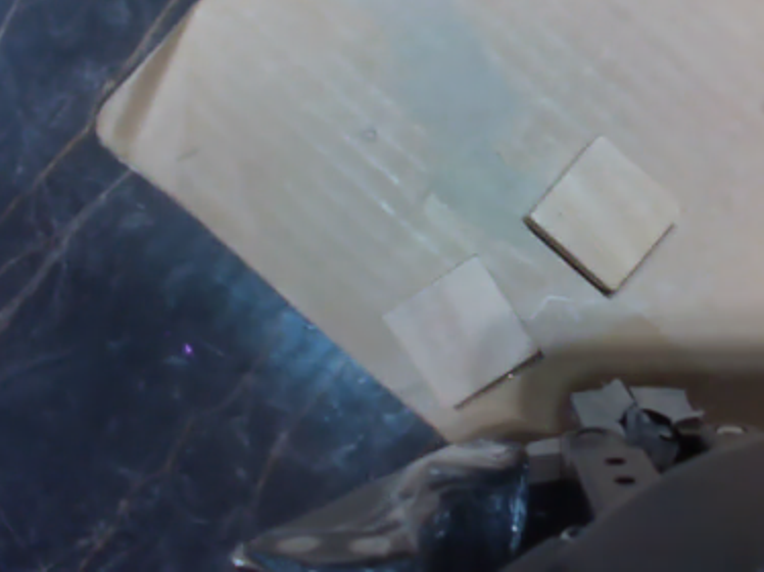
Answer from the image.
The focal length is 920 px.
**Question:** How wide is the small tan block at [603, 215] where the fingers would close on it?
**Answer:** 2.9 cm

